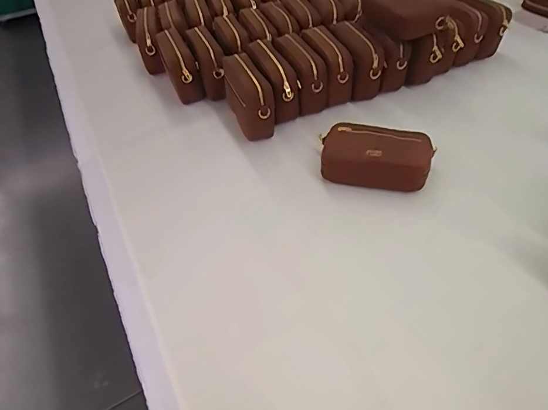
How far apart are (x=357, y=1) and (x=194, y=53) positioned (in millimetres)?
425

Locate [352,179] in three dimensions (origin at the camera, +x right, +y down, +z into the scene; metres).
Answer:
(0.144, -0.047, 0.757)

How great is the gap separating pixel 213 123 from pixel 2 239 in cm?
150.5

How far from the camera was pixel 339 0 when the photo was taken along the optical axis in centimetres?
105.3

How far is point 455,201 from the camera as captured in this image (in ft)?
2.42

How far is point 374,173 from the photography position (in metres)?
0.74

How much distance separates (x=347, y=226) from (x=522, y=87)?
1.913 ft

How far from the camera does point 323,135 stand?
2.675ft

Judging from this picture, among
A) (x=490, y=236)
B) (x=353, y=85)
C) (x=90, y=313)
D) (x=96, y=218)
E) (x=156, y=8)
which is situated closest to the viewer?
(x=490, y=236)

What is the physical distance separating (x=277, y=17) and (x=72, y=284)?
4.624ft

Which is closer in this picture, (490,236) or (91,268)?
(490,236)

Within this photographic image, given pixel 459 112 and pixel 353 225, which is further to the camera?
pixel 459 112

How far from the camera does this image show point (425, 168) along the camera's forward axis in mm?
715

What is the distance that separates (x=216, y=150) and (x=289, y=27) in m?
0.37

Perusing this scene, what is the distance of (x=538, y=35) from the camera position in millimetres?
1028

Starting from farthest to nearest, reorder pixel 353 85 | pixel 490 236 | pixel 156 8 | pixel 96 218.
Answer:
pixel 156 8
pixel 353 85
pixel 96 218
pixel 490 236

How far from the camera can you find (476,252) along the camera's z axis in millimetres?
675

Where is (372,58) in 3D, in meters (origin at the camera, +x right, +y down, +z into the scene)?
(0.208, -0.309, 0.874)

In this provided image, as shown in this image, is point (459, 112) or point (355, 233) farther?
point (459, 112)

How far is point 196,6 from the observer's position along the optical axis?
1145mm

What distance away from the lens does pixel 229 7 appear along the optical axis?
1.13 meters

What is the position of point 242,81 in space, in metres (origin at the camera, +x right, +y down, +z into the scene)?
(-0.066, -0.256, 0.854)

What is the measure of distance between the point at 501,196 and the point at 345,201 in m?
0.28
